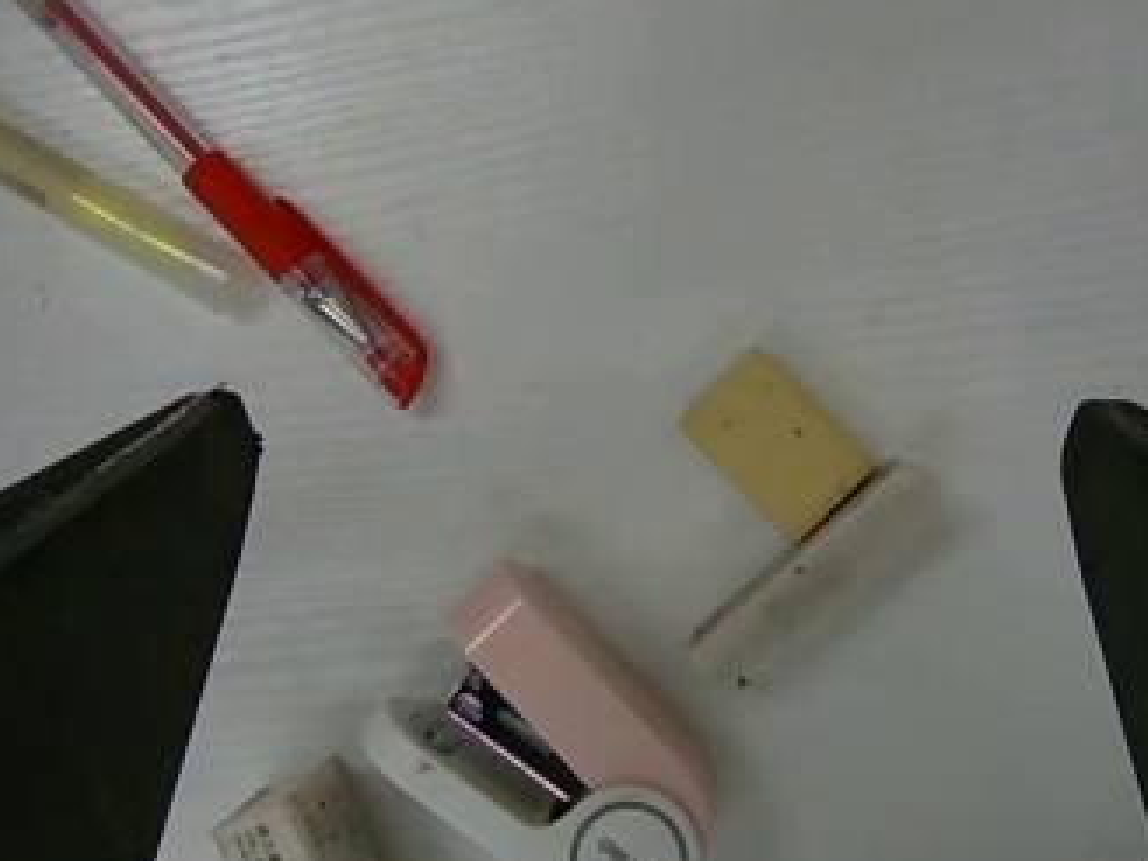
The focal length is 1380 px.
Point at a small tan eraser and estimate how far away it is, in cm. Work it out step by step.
Location: (757, 425)
Opposite edges: (714, 381), (837, 505)
Size in pixels = √((837 − 714)² + (505 − 381)²) = 175 px
Physical size ≈ 3.3 cm
Distance = focal length × physical size / size in pixels = 1380 × 3.3 / 175 = 26.0 cm
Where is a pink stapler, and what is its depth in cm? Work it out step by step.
Location: (558, 764)
Opposite edges: (464, 678), (699, 860)
Size in pixels = √((699 − 464)² + (860 − 678)²) = 297 px
Physical size ≈ 5.2 cm
Distance = focal length × physical size / size in pixels = 1380 × 5.2 / 297 = 24.2 cm
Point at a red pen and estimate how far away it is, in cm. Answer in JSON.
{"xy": [292, 250], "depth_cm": 27.3}
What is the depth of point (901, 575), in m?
0.27
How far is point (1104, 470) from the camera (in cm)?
13.6
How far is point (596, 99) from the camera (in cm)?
27.9
